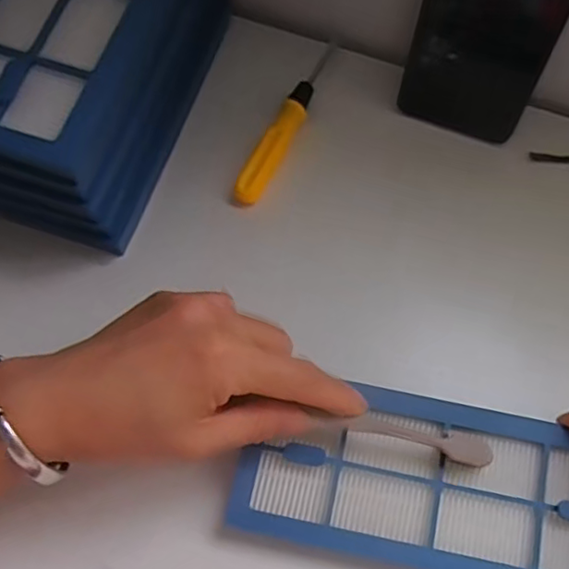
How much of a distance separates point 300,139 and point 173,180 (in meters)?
0.085

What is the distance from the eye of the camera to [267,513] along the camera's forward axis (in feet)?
0.972

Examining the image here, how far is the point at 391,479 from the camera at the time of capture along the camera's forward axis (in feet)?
0.987

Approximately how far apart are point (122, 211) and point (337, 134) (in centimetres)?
14.6

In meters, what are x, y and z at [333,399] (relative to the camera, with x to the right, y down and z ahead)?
(0.024, 0.055, 0.277)

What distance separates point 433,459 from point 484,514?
0.038 meters

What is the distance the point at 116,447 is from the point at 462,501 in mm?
176

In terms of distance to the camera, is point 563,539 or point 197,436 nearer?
point 197,436

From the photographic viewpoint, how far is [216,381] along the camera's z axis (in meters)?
0.247

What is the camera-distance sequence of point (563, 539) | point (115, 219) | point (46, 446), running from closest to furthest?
point (46, 446)
point (563, 539)
point (115, 219)

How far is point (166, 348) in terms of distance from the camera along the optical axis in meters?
0.251

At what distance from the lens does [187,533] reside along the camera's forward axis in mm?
302

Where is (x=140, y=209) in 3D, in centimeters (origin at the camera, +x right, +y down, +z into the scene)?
(-8.8, -4.4, 37.9)

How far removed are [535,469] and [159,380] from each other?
0.199 m

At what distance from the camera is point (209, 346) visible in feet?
0.808

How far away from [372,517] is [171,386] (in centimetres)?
13.0

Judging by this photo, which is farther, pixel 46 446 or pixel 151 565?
pixel 151 565

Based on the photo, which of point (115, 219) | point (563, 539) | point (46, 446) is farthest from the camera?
point (115, 219)

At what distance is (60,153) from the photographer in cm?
30.3

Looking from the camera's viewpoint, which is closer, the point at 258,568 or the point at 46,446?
the point at 46,446

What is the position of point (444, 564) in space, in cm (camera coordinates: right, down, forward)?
(8.2, 14.2, 28.3)

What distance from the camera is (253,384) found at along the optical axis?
25.6 centimetres

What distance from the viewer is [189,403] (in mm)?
247
